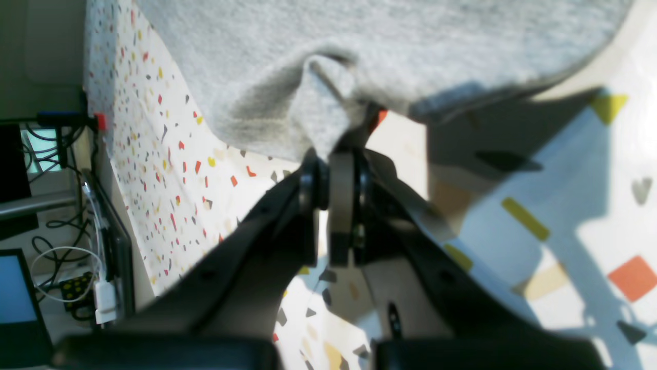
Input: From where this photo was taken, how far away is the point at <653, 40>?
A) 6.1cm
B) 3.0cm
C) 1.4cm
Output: A
